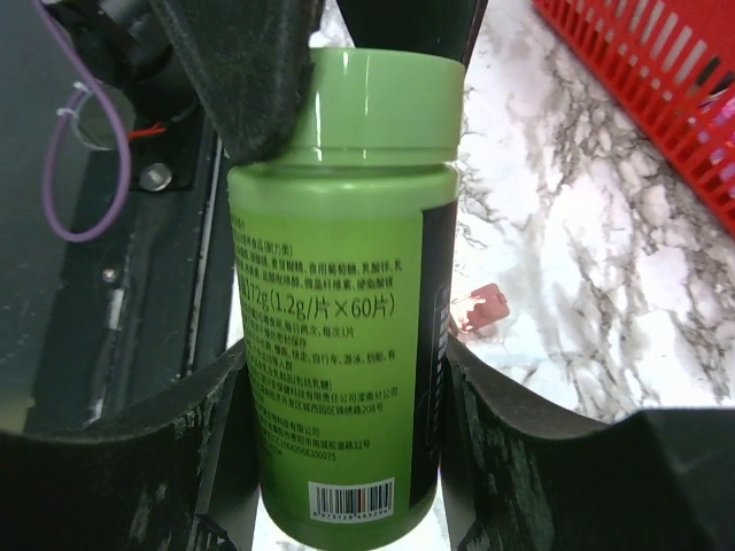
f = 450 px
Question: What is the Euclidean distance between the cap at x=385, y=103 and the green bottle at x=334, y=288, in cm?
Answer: about 3.3 cm

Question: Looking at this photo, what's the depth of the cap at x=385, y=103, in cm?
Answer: about 7.4 cm

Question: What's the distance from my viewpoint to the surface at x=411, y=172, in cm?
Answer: about 8.3 cm

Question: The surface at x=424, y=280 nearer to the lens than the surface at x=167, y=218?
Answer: yes

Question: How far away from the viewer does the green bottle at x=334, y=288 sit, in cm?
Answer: about 8.3 cm

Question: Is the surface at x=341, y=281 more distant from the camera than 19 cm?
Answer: no

